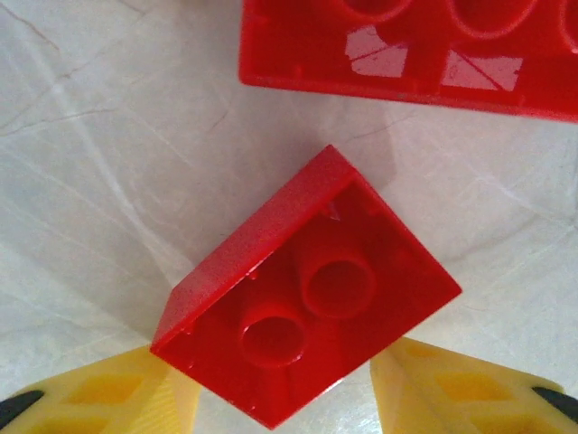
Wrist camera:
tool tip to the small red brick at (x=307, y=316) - 3.1 cm
